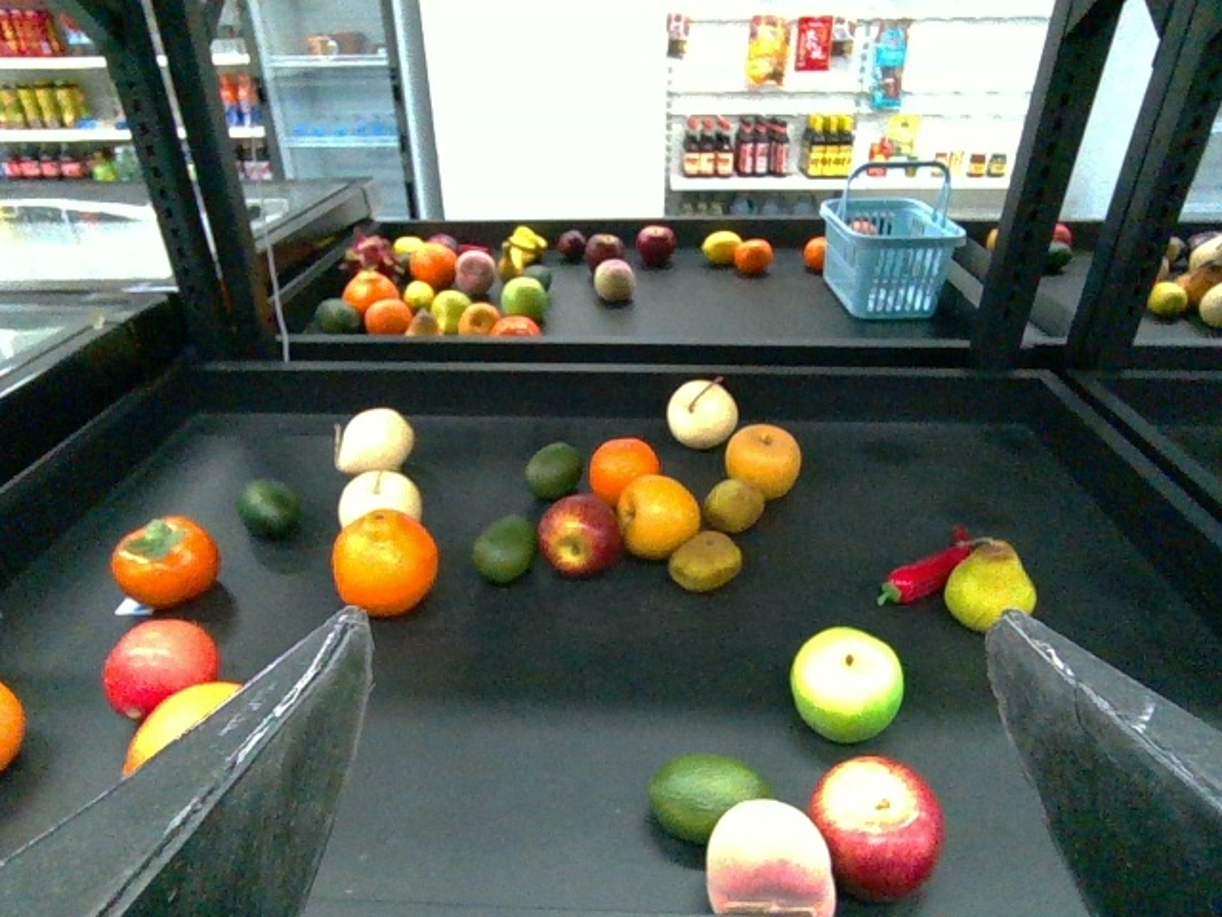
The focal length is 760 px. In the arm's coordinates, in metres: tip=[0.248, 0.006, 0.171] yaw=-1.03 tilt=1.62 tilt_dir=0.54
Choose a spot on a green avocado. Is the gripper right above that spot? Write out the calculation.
Green avocado: at (707, 795)
Spot straight below the gripper: below the picture
Offset right in the picture ≈ 0.043 m
Offset up in the picture ≈ 0.267 m
Picture right, in the arm's axes = (cos(yaw), sin(yaw)) = (cos(-1.03), sin(-1.03)) = (0.515, -0.857)
Picture up, in the arm's axes = (-sin(yaw), cos(yaw)) = (0.857, 0.515)
Move = offset right × picture right + offset up × picture up = 0.043 × (0.515, -0.857) + 0.267 × (0.857, 0.515) = (0.251, 0.101) m
New position = tip + move = (0.248, 0.006) + (0.251, 0.101) = (0.499, 0.107) m
Length of the move = √(0.251² + 0.101²) = 0.271 m
Lined up (within 0.02 m)? 0.271 ≥ 0.02, so no
